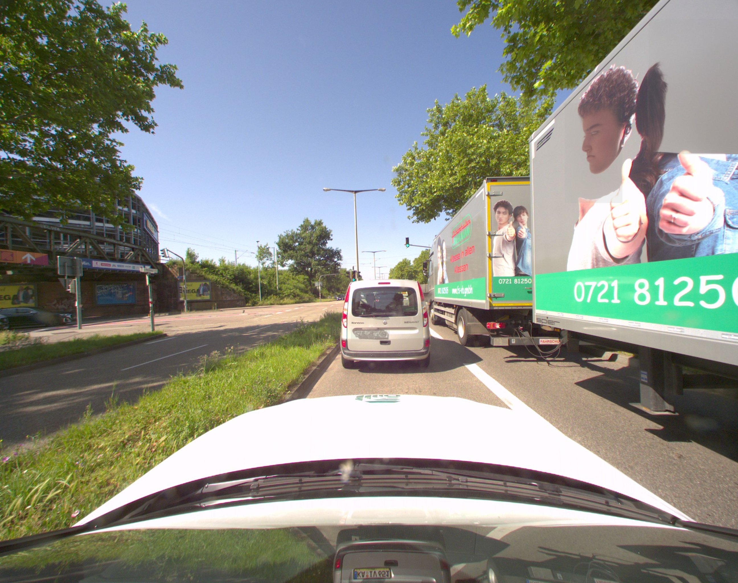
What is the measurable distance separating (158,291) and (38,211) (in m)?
29.7

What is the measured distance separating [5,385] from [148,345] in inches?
185

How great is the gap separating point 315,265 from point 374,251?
16596mm

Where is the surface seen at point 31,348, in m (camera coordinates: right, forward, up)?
(-9.82, 7.90, -1.66)

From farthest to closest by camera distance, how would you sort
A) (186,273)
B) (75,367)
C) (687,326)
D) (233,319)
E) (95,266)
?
(186,273), (95,266), (233,319), (75,367), (687,326)

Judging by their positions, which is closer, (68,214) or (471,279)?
(471,279)

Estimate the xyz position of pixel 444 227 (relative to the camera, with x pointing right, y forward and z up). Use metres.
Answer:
(2.42, 9.55, 2.12)

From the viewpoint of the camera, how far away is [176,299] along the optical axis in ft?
123

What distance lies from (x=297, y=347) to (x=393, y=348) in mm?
2384

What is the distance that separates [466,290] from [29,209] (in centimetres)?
1700

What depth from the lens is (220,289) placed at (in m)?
40.4

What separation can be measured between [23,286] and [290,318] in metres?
34.5

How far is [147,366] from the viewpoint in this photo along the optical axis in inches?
264

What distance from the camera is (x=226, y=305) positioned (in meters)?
40.7

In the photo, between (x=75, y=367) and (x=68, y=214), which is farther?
(x=68, y=214)

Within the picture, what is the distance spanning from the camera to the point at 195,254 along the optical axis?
42.6 metres

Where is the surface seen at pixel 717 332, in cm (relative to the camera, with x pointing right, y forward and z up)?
(235, 189, -29)

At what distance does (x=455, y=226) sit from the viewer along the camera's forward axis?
26.7ft

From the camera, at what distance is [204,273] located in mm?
40955

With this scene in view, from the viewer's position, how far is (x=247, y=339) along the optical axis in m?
10.2

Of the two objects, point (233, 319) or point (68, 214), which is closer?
point (68, 214)

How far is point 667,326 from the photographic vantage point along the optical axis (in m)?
2.04

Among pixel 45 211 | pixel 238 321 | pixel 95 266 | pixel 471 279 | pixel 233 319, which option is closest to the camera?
pixel 471 279
